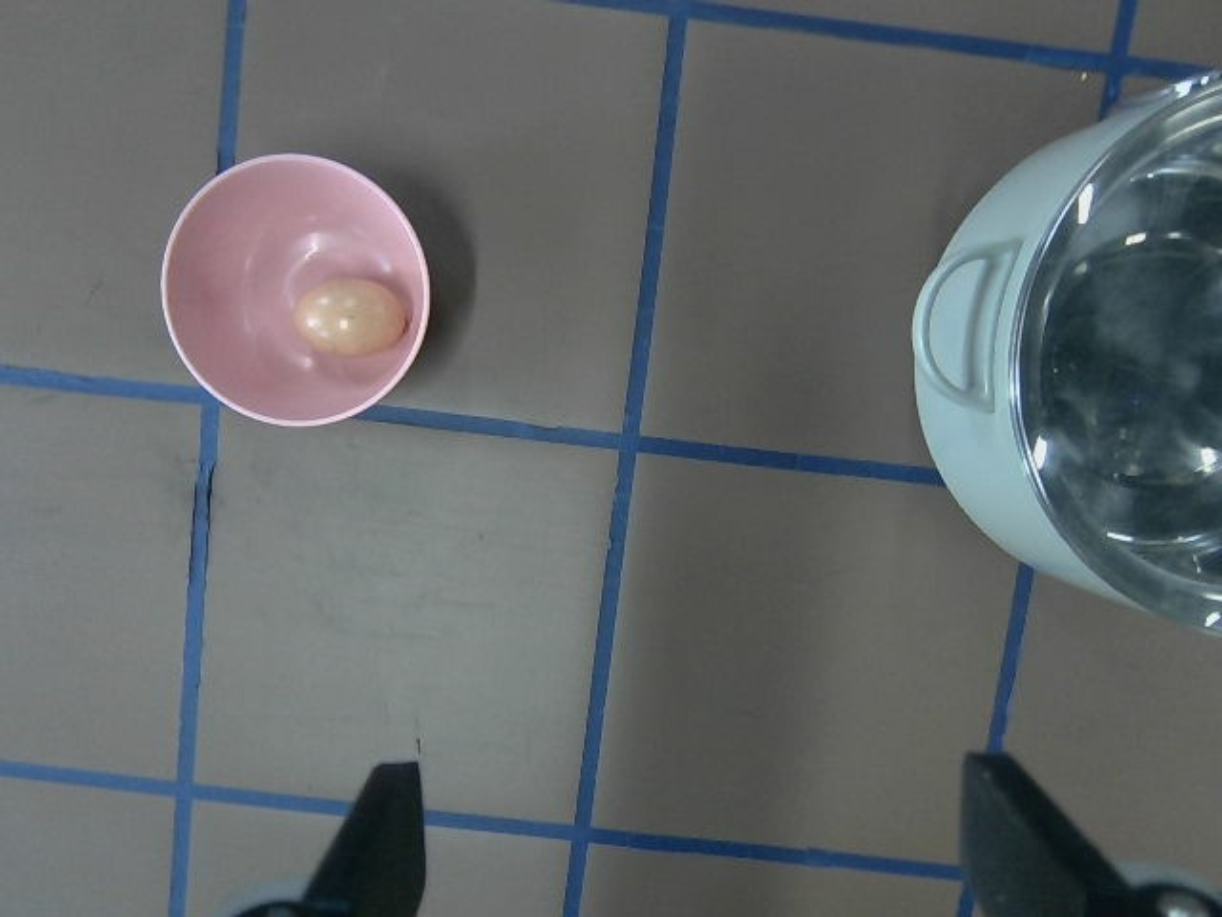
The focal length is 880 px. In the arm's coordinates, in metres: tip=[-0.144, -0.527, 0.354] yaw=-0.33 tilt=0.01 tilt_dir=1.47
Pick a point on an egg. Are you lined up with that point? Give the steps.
Egg: pixel (350, 316)
Spot straight below the gripper: (638, 499)
Gap right in the picture ≈ -0.152 m
Gap up in the picture ≈ 0.104 m
Picture right, in the arm's axes = (cos(yaw), sin(yaw)) = (cos(-0.33), sin(-0.33)) = (0.946, -0.324)
Picture up, in the arm's axes = (-sin(yaw), cos(yaw)) = (0.324, 0.946)
Move = gap right × picture right + gap up × picture up = -0.152 × (0.946, -0.324) + 0.104 × (0.324, 0.946) = (-0.110, 0.148) m
Goal = tip + move = (-0.144, -0.527) + (-0.110, 0.148) = (-0.254, -0.379) m
Length of the move = √((-0.110)² + 0.148²) = 0.184 m
Lined up (within 0.02 m)? 0.184 ≥ 0.02, so no
